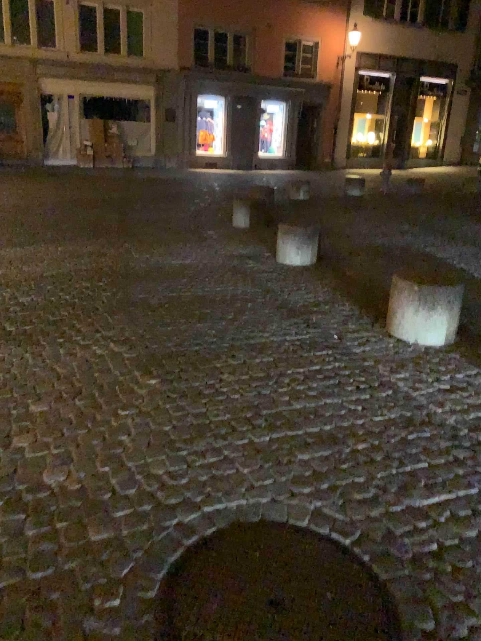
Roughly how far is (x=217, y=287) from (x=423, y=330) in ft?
6.02

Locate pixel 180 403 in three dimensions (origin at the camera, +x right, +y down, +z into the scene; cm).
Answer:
(-31, 47, 276)

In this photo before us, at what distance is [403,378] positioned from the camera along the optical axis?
10.6 feet

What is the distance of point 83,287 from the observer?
452 cm

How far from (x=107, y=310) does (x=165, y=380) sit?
126cm

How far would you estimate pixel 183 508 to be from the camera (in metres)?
2.01

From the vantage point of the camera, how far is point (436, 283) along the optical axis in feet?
12.7

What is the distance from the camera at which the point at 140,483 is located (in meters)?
2.13

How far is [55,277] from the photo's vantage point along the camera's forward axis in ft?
15.6

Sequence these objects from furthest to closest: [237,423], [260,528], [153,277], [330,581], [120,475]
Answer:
[153,277]
[237,423]
[120,475]
[260,528]
[330,581]

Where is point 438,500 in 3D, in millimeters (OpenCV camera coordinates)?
(804, 758, 2143)

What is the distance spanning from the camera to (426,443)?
8.38 feet

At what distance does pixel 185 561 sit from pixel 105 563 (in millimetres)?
261

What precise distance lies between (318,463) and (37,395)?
1499 mm

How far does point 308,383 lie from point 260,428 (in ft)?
1.97

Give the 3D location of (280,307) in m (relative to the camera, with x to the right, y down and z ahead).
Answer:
(0.34, -0.04, 4.33)

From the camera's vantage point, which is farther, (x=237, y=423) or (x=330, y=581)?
(x=237, y=423)

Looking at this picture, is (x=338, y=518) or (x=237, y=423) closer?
(x=338, y=518)

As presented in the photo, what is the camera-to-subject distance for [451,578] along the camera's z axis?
69.6 inches

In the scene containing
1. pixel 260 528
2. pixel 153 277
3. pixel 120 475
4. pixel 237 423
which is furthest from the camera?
pixel 153 277

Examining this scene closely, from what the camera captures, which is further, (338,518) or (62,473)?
(62,473)

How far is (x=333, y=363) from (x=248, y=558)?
1.75 m

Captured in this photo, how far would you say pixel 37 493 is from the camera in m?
2.06
